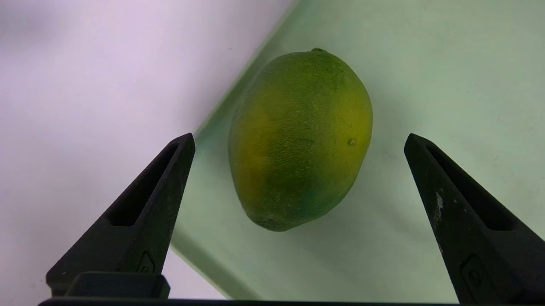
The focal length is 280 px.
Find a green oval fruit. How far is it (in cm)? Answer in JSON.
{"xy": [299, 135], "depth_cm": 10.5}
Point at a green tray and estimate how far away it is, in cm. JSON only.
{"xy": [443, 56], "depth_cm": 15.3}
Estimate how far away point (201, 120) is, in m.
0.18
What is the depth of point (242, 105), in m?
0.12
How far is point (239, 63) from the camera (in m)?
0.17
